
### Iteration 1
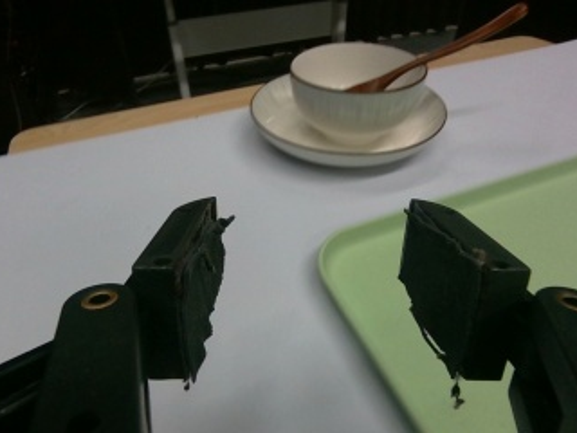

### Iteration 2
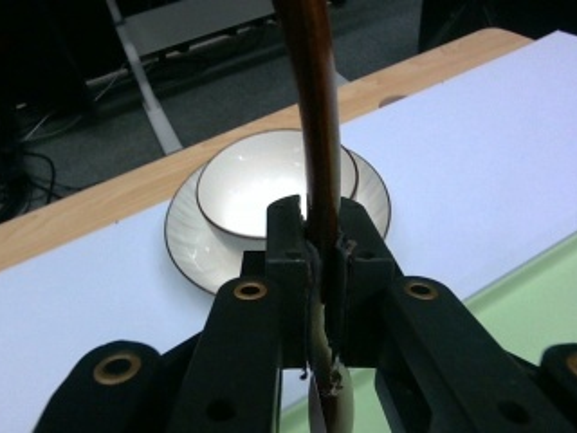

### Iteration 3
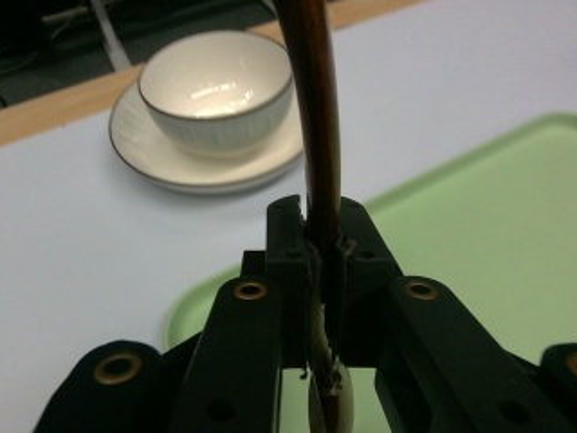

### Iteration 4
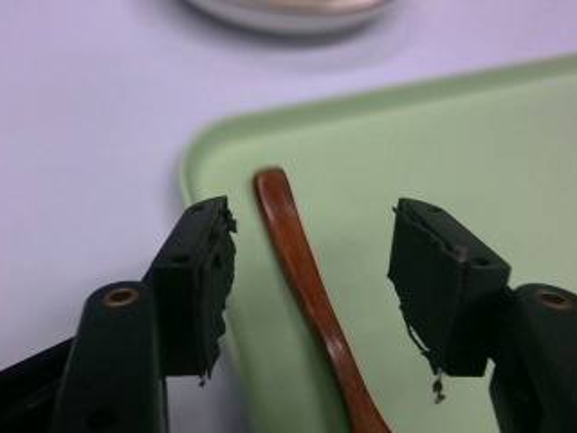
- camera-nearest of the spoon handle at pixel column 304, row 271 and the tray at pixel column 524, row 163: the spoon handle
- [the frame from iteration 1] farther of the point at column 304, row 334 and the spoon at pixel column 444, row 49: the spoon at pixel column 444, row 49
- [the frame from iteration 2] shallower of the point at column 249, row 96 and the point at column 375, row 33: the point at column 249, row 96
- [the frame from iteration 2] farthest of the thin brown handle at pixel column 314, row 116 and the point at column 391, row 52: the point at column 391, row 52
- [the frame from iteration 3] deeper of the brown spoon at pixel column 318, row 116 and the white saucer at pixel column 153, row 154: the white saucer
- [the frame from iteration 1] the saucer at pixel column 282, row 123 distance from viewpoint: 374 millimetres
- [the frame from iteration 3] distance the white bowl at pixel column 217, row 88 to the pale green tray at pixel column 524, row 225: 255 millimetres
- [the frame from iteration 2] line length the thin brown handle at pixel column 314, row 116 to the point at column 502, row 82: 481 millimetres
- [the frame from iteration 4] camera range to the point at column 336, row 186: 185 millimetres
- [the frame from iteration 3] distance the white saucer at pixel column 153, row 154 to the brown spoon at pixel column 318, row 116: 272 millimetres
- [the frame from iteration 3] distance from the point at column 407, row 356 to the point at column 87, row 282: 252 millimetres
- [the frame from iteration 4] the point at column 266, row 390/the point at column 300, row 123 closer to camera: the point at column 266, row 390
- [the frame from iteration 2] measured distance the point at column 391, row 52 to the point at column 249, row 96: 720 millimetres
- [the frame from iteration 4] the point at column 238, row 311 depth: 146 millimetres
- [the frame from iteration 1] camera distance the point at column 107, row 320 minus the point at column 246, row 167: -285 millimetres
